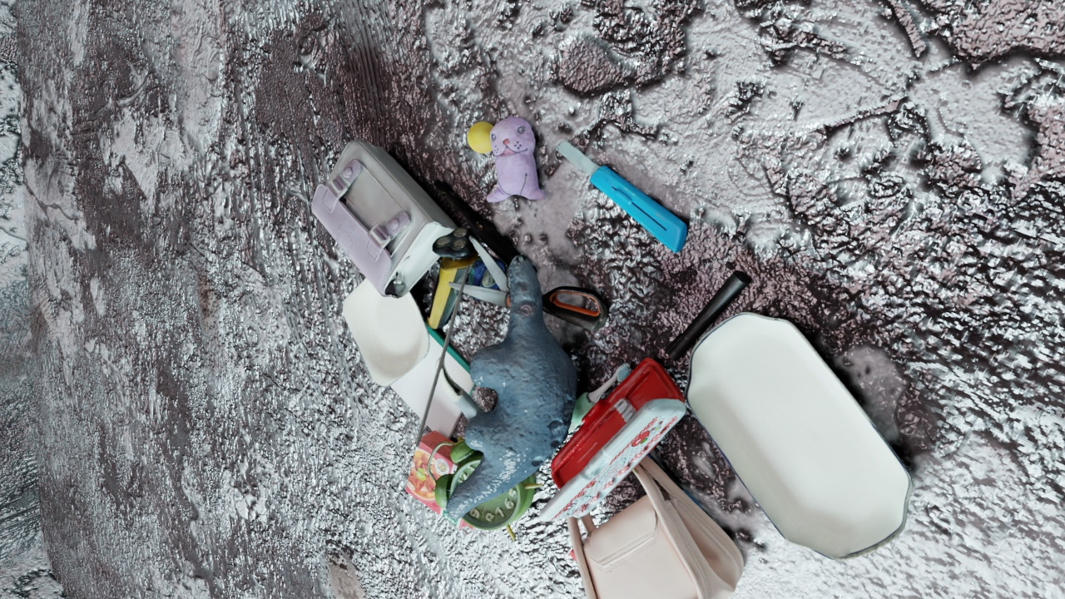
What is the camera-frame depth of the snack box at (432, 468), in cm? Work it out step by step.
Edge pixels: (443, 434), (422, 503)
Physical size across the line of sight ≈ 10.9 cm
Size in pixels = √((443 - 422)² + (503 - 434)²) = 72 px
Focal length ≈ 760 px
Depth = focal length × physical size / size in pixels = 760 × 10.9 / 72 = 115.1 cm
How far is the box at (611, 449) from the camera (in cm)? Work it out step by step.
Edge pixels: (673, 379), (534, 521)
Physical size across the line of sight ≈ 22.7 cm
Size in pixels = √((673 - 534)² + (521 - 379)²) = 199 px
Depth = focal length × physical size / size in pixels = 760 × 22.7 / 199 = 86.7 cm
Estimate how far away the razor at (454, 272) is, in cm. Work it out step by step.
Edge pixels: (454, 230), (446, 324)
Physical size across the line of sight ≈ 13.4 cm
Size in pixels = √((454 - 446)² + (324 - 230)²) = 94 px
Depth = focal length × physical size / size in pixels = 760 × 13.4 / 94 = 108.3 cm
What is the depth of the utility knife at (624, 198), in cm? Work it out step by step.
Edge pixels: (557, 145), (684, 243)
Physical size across the line of sight ≈ 18.6 cm
Size in pixels = √((684 - 557)² + (243 - 145)²) = 160 px
Depth = focal length × physical size / size in pixels = 760 × 18.6 / 160 = 88.4 cm
